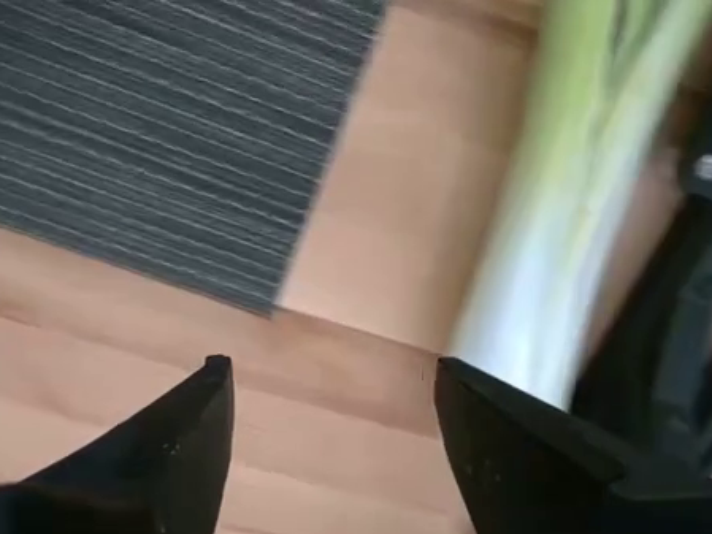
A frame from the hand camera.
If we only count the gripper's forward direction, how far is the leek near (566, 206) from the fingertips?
8.3 cm
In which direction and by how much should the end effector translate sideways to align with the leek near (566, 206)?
8.5 cm to the right
